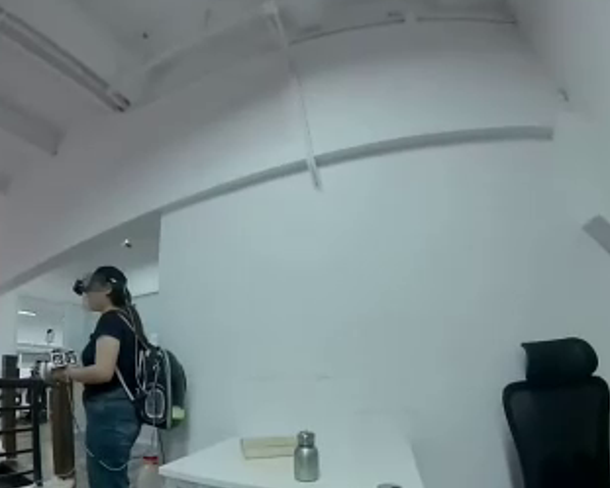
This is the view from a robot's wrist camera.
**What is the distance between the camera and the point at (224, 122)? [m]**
2.011 m or so.

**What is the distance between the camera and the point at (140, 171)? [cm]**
It's roughly 211.9 cm from the lens.

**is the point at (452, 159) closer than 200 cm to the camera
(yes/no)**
yes

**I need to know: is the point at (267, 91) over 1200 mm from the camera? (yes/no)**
yes

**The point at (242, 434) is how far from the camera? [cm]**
Approximately 122.9 cm.

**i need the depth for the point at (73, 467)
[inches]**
About 58.8 in.

